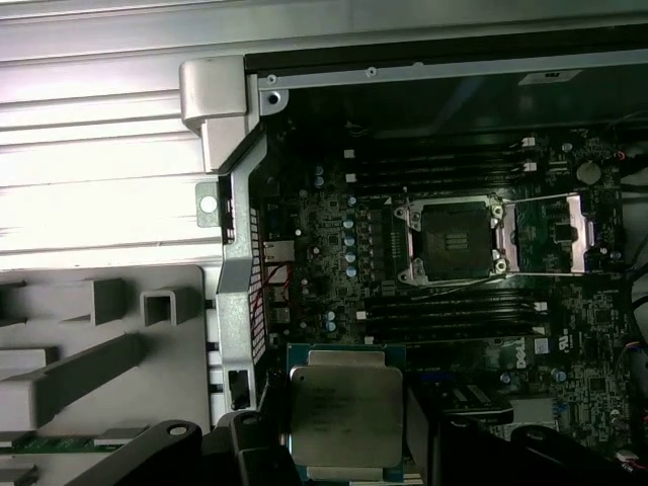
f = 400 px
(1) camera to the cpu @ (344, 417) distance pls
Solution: Approx. 15.0 cm
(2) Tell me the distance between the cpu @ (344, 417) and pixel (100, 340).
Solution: Approx. 30.9 cm
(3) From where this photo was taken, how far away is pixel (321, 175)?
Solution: Approx. 34.8 cm
